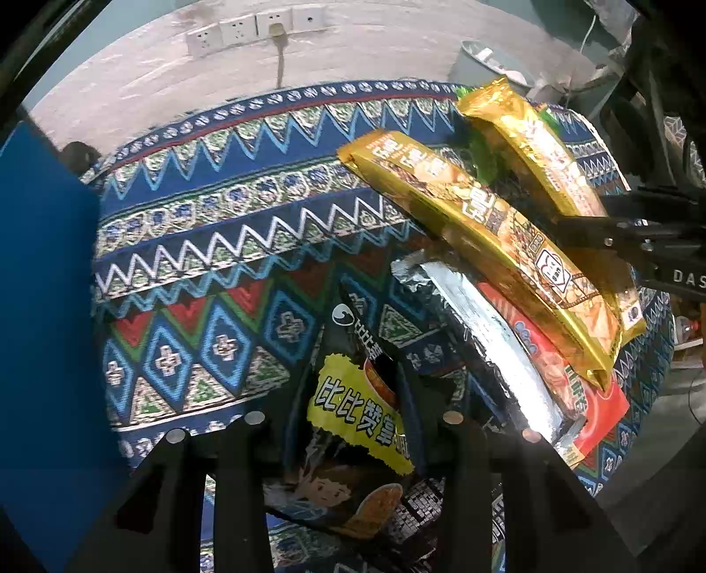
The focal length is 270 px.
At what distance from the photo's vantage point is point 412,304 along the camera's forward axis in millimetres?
155

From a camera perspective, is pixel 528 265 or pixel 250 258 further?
pixel 250 258

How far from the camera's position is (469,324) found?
0.123 meters

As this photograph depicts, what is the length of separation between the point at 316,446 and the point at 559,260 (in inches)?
5.81

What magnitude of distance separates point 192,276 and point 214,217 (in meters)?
0.038

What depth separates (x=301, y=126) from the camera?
0.163 meters

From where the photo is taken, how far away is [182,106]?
49.1 cm

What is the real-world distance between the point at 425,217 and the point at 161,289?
0.153 meters

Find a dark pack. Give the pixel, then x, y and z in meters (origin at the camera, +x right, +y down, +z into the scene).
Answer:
[357, 414], at (0.002, 0.042, 0.091)

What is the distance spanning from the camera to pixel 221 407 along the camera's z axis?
11.6 cm

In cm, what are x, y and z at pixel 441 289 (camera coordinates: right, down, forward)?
(4.6, -0.4, 13.4)

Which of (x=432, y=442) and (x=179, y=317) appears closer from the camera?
(x=432, y=442)

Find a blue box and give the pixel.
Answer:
(44, 308)

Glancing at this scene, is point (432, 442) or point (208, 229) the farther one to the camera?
point (208, 229)

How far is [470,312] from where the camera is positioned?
4.96 inches

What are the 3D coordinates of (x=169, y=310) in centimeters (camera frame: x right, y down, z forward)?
(-9.7, 0.7, 12.1)

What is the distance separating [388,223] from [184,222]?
0.126 metres

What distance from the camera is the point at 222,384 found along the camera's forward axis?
120mm

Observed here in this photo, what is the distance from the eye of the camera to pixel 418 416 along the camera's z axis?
3.11 inches
